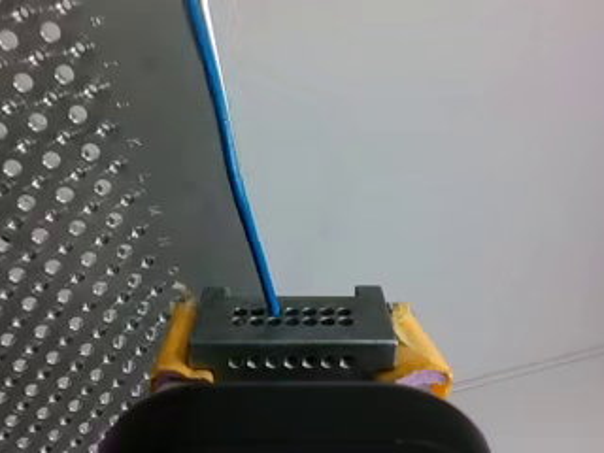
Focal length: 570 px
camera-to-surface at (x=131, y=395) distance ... 36 centimeters
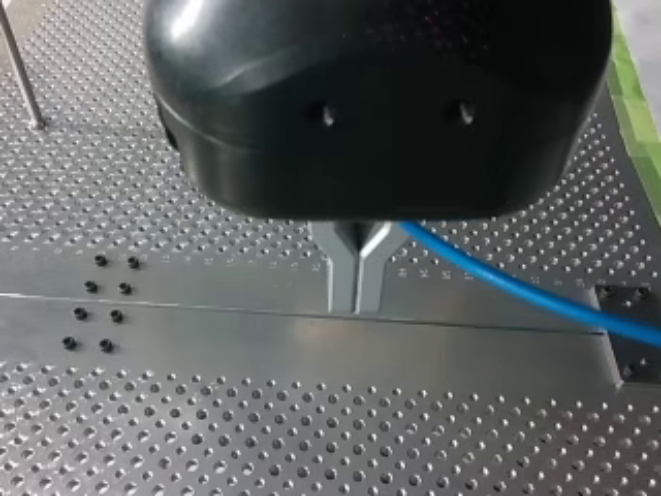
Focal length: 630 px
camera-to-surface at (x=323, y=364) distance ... 51 centimeters
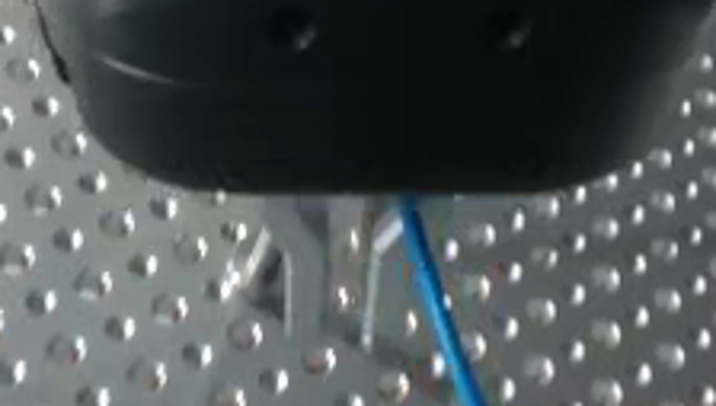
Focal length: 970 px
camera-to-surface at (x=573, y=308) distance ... 29 centimeters
